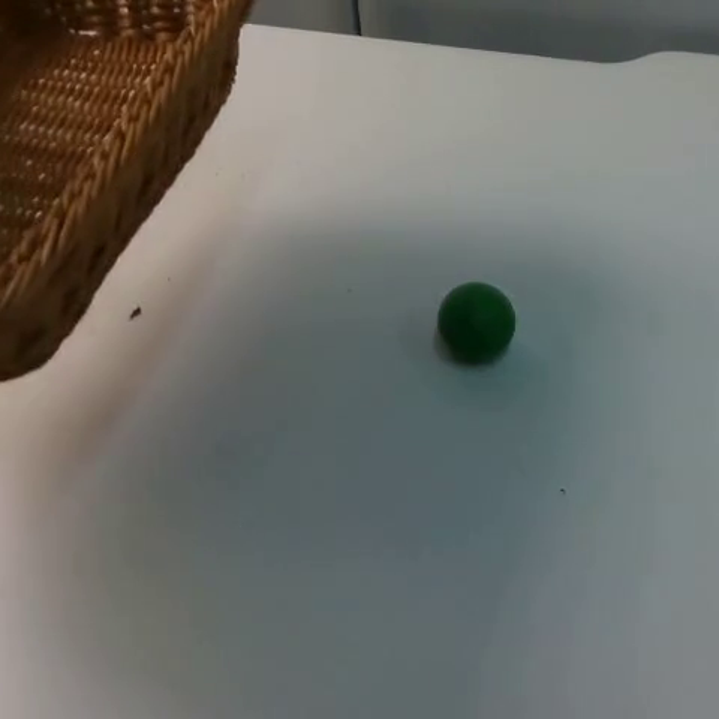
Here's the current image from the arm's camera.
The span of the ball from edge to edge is 43 millimetres.
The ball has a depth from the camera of 486 millimetres.
